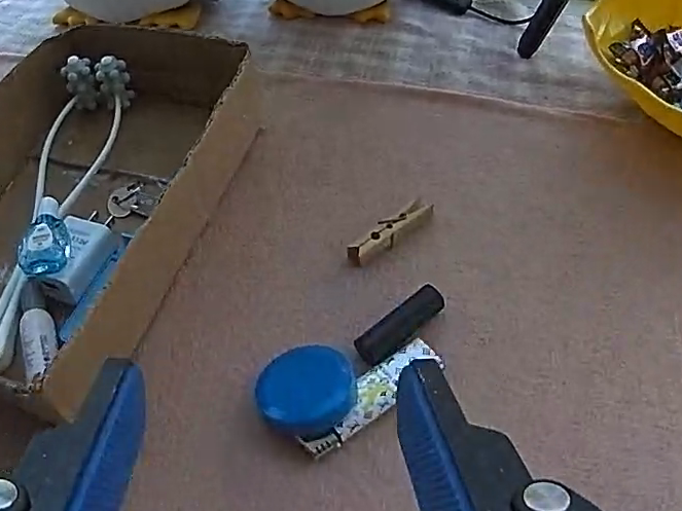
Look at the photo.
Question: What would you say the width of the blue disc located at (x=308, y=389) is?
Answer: Roughly 4.8 cm.

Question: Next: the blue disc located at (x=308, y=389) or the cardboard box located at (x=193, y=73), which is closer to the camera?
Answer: The blue disc.

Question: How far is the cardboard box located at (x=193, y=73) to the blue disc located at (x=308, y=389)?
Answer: Roughly 24.2 cm.

